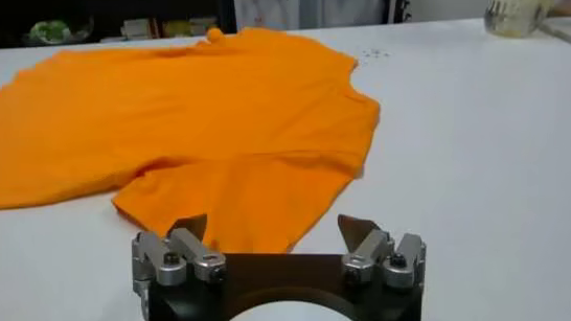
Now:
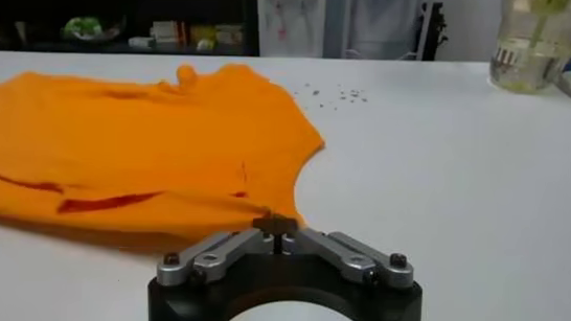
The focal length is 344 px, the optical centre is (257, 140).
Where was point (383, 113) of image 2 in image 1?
[406, 63]
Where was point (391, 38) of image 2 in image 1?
[359, 19]
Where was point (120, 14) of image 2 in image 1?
[87, 15]
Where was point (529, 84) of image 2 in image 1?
[522, 28]
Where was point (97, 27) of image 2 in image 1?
[66, 30]
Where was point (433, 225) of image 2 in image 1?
[487, 134]
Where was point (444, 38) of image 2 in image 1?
[408, 15]
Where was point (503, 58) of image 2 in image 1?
[498, 8]
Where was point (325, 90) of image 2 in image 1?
[346, 51]
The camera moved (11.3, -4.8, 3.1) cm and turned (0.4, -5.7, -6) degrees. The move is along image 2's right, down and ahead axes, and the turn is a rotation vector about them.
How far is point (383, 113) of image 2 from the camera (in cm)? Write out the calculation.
Match in image 1: (406, 63)
Lens distortion: small
Corrected for the turn = (406, 63) rotated by (-0.4, 5.7, 6) degrees = (456, 80)
Shift in x = 456 − 383 = 73 px
Pixels from centre = 456 − 257 = 199 px
Depth = (focal length × move right − pixels from centre × move ahead) / shift = (344 × 11.3 − 199 × 3.1) / 73 = (3887.2 − 616.9) / 73 = 3270.3 / 73 = 44.8 cm
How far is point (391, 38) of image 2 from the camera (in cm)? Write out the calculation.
Match in image 1: (359, 19)
Lens distortion: small
Corrected for the turn = (359, 19) rotated by (-0.4, 5.7, 6) degrees = (410, 31)
Shift in x = 410 − 391 = 19 px
Pixels from centre = 410 − 257 = 153 px
Depth = (focal length × move right − pixels from centre × move ahead) / shift = (344 × 11.3 − 153 × 3.1) / 19 = (3887.2 − 474.3) / 19 = 3412.9 / 19 = 179.6 cm
